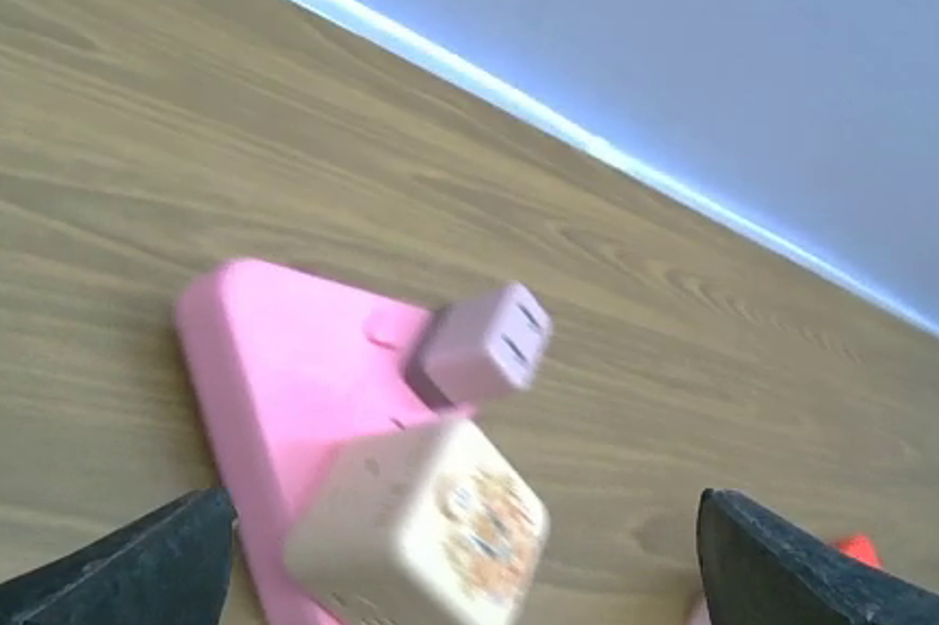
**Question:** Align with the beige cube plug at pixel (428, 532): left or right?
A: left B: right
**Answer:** A

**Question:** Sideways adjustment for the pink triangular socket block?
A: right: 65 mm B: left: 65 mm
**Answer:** B

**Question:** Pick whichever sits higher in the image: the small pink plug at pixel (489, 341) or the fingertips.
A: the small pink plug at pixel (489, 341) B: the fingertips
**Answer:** A

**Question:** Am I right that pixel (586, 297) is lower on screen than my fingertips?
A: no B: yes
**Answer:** A

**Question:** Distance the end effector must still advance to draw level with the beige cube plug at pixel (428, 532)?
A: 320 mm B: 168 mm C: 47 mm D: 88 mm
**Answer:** C

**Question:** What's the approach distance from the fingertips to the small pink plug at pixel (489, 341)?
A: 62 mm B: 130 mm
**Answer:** B

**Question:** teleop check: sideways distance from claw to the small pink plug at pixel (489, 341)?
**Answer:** right: 3 mm

